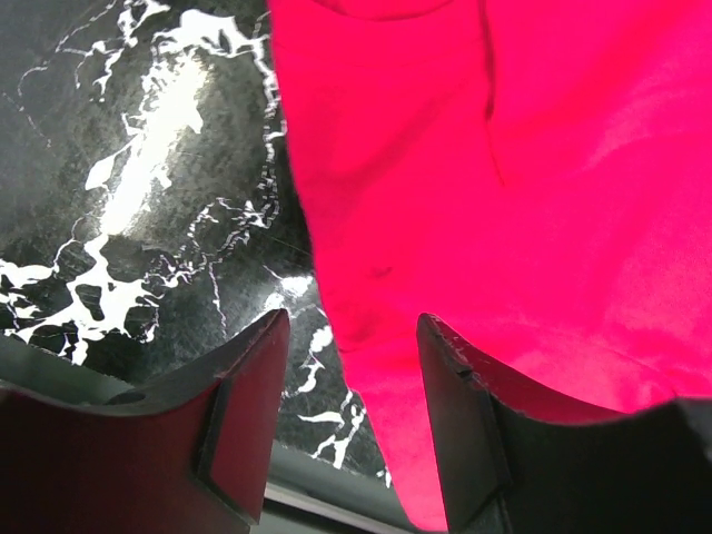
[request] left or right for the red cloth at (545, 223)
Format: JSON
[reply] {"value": "right"}
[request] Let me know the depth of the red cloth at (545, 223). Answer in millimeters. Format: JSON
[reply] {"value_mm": 205}
